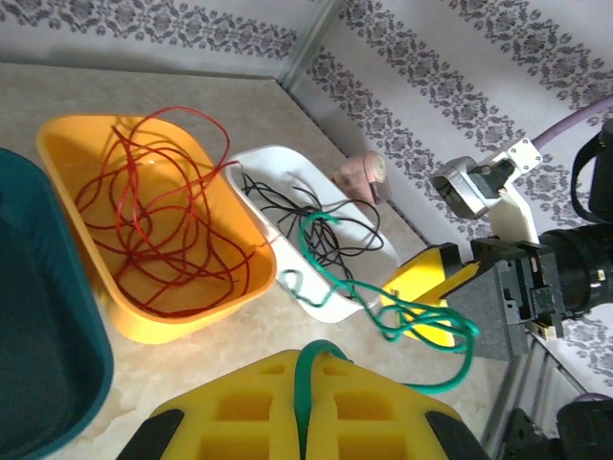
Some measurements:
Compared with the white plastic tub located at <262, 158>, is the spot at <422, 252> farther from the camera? nope
